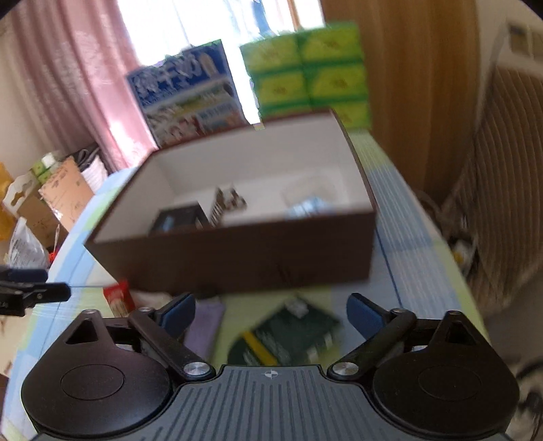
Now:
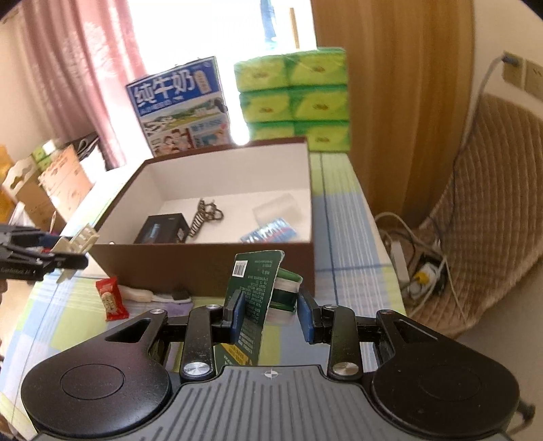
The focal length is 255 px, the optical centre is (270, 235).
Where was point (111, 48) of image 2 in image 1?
[105, 55]
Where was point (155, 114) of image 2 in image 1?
[159, 103]
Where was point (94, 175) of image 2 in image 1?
[96, 185]
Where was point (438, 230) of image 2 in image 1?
[461, 208]
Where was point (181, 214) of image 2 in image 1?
[197, 204]
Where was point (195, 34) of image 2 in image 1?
[189, 35]
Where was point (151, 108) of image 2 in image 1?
[154, 97]
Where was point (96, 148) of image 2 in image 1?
[97, 157]
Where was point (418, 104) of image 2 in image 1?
[431, 80]
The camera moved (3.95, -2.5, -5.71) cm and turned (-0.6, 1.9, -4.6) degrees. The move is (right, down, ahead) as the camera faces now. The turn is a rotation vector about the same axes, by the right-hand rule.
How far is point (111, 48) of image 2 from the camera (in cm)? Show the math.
Same point in image 1: (105, 55)
Lens distortion: too large to triangulate
Estimated depth ≈ 100.5 cm
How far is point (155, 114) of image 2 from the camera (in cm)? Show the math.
Same point in image 1: (159, 103)
Lens distortion: too large to triangulate
Estimated depth ≈ 51.5 cm
